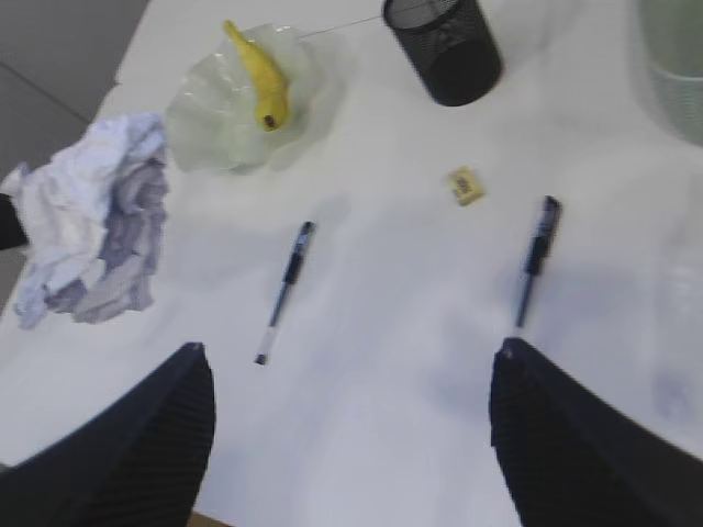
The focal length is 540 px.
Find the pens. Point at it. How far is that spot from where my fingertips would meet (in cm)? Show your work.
Where the fingertips would meet: at (348, 358), depth ~ 12.1 cm
Pens: at (287, 288), depth ~ 54.2 cm
Forward = object depth - fingertip depth = 54.2 - 12.1 = 42.1 cm
Right of the fingertips ~ -6.6 cm
Down from the fingertips ~ 1.8 cm
Straight-line distance = sqrt(forward**2 + right**2 + down**2) = sqrt(42.1**2 + (-6.6)**2 + 1.8**2) = 42.7 cm
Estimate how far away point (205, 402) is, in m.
0.113
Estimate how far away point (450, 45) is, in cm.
47.1
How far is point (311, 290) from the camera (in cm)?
52.6
